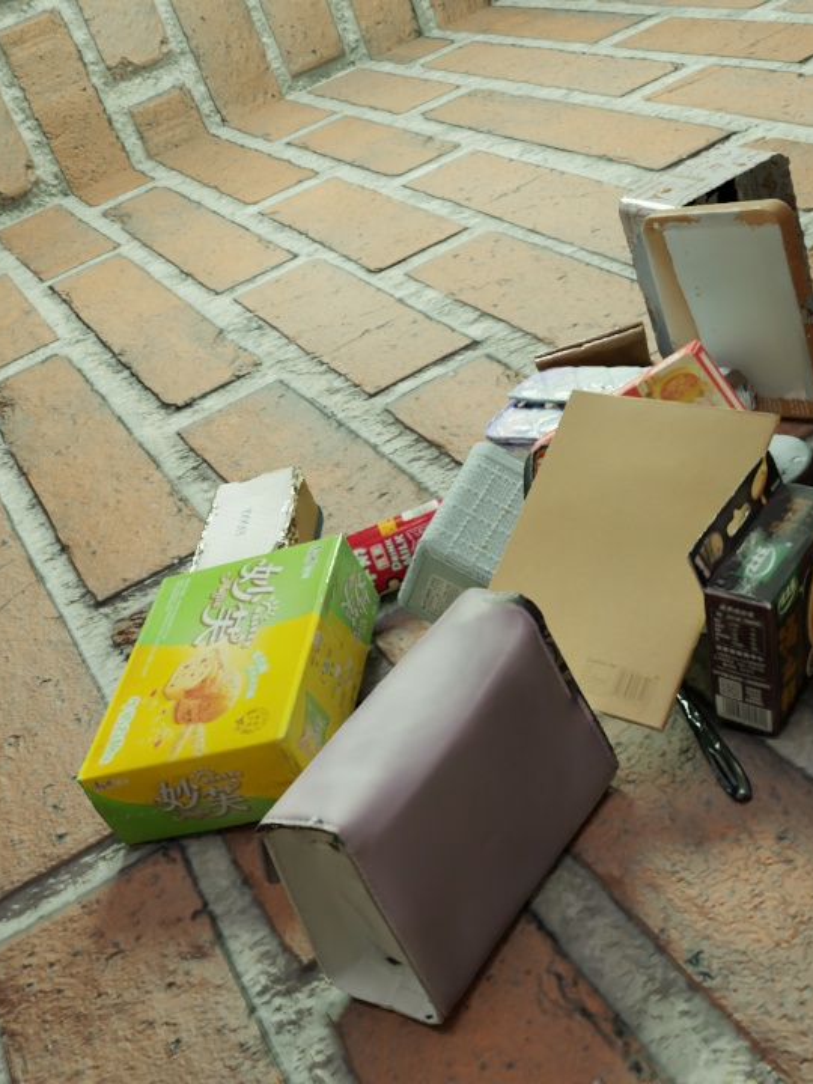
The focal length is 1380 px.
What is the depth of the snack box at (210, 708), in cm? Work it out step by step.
Endpoints: (304, 542), (172, 838)
Physical span ≈ 22.5 cm
Span in the image = √((304 - 172)² + (838 - 542)²) = 324 px
Distance = focal length × physical span / span in the image = 1380 × 22.5 / 324 = 95.8 cm
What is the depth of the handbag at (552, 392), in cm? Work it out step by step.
Endpoints: (484, 435), (744, 383)
Physical span ≈ 21.4 cm
Span in the image = √((744 - 484)² + (435 - 383)²) = 265 px
Distance = focal length × physical span / span in the image = 1380 × 21.4 / 265 = 111.4 cm
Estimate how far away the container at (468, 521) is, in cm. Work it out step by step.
Endpoints: (507, 451), (422, 621)
Physical span ≈ 13.5 cm
Span in the image = √((507 - 422)² + (621 - 451)²) = 190 px
Distance = focal length × physical span / span in the image = 1380 × 13.5 / 190 = 98.1 cm
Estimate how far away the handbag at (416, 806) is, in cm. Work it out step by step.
Endpoints: (567, 666), (317, 962)
Physical span ≈ 21.2 cm
Span in the image = √((567 - 317)² + (962 - 666)²) = 387 px
Distance = focal length × physical span / span in the image = 1380 × 21.2 / 387 = 75.6 cm
